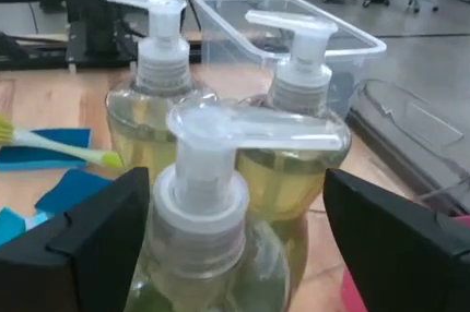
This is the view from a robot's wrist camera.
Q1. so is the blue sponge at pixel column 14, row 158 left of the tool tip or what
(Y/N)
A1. Y

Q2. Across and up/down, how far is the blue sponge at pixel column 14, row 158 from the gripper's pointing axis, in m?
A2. It's 0.218 m to the left and 0.119 m down.

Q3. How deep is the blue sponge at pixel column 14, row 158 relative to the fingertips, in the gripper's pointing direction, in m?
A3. Estimated 0.251 m.

